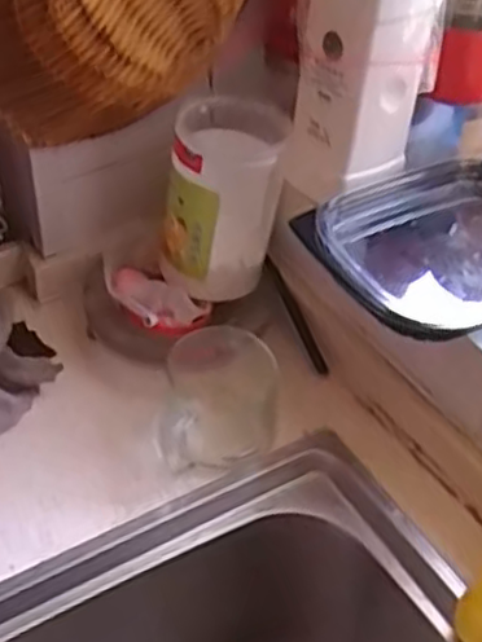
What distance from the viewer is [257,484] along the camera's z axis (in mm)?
690

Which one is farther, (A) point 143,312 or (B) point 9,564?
(A) point 143,312

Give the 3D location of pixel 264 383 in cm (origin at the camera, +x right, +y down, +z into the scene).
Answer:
(1.8, 5.0, 70.1)

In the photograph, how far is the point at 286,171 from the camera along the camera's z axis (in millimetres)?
744

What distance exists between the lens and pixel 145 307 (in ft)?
2.476

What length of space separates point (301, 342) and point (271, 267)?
74mm

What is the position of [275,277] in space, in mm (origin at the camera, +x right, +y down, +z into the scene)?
(32, -42, 800)

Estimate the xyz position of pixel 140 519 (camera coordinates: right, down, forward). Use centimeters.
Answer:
(-7.7, 14.8, 65.4)

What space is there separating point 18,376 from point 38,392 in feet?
0.082

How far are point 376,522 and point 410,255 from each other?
22.1 cm

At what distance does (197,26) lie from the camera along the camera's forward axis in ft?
2.236

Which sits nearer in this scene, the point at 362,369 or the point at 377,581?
the point at 377,581

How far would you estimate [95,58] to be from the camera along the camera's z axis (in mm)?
645

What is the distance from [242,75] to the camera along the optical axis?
83.4cm

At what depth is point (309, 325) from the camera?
2.615ft

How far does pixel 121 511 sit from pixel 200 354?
0.150m

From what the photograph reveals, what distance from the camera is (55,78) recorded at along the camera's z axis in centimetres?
65.9

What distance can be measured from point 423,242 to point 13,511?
404mm

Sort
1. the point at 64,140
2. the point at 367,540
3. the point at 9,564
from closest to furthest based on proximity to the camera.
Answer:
the point at 9,564, the point at 367,540, the point at 64,140

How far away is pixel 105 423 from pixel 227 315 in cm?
14.4

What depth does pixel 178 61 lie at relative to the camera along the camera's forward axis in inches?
27.41

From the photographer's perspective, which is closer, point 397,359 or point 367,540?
point 367,540

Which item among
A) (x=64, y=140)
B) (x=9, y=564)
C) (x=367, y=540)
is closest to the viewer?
(x=9, y=564)
